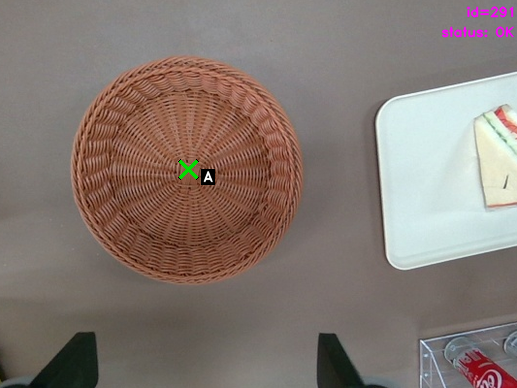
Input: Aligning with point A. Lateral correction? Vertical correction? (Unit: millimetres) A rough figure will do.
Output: About 54 mm left and 60 mm up.
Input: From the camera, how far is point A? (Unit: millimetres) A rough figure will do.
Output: The depth is 515 mm.
